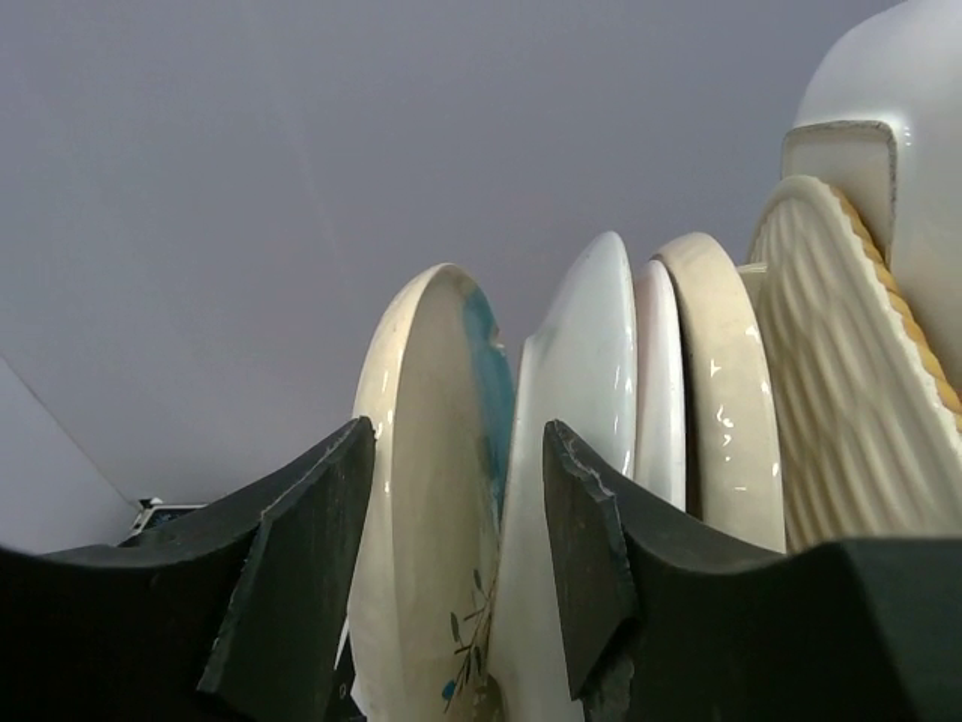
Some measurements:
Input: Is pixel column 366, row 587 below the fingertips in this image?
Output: Yes
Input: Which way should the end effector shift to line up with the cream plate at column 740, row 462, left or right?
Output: Right
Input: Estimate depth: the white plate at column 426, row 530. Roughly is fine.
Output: Approx. 7 in
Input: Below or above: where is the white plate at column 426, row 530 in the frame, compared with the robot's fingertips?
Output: Below
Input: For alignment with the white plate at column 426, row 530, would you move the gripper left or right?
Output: Left
